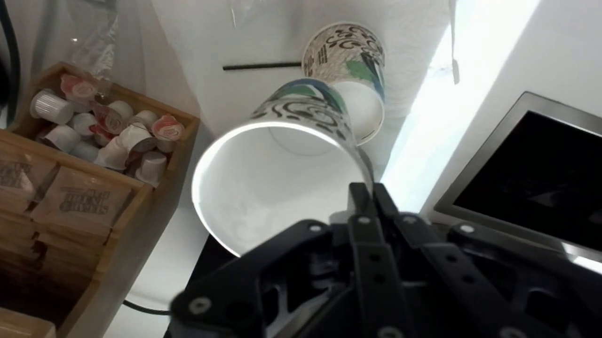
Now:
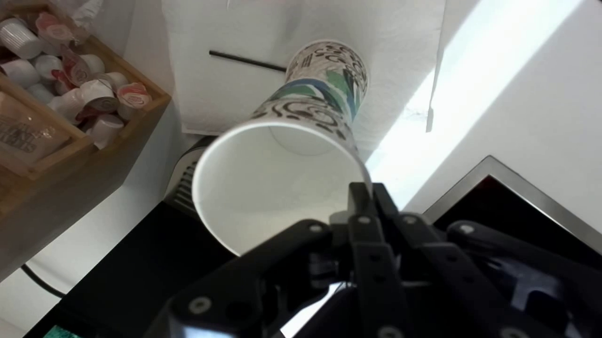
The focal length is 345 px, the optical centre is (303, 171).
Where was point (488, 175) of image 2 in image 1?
[528, 111]
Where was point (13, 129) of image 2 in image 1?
[84, 197]
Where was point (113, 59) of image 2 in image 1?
[137, 99]
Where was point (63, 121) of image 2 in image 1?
[120, 176]
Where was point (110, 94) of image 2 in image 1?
[147, 134]
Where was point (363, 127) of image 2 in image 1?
[390, 97]
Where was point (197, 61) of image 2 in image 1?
[214, 79]
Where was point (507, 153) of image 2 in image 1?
[544, 84]
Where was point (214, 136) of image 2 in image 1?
hidden
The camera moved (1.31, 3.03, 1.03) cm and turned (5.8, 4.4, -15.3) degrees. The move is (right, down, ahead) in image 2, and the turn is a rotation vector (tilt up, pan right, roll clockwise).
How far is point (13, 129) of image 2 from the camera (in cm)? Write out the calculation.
Match in image 1: (84, 197)
Lens distortion: small
Without the rotation = (84, 197) rotated by (-5.8, -4.4, 15.3) degrees = (40, 168)
Disparity in y = 168 − 129 = 39 px
Pixels from centre = 168 − 171 = -3 px
Depth = (focal length × move down − pixels from centre × move ahead) / disparity = (345 × 3.03 − (-3) × 1.03) / 39 = (1045.35 − (-3.09)) / 39 = 1048.44 / 39 = 26.9 cm
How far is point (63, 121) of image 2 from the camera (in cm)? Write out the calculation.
Match in image 1: (120, 176)
Lens distortion: small
Without the rotation = (120, 176) rotated by (-5.8, -4.4, 15.3) degrees = (86, 157)
Disparity in y = 157 − 121 = 36 px
Pixels from centre = 157 − 171 = -14 px
Depth = (focal length × move down − pixels from centre × move ahead) / disparity = (345 × 3.03 − (-14) × 1.03) / 36 = (1045.35 − (-14.42)) / 36 = 1059.77 / 36 = 29.4 cm
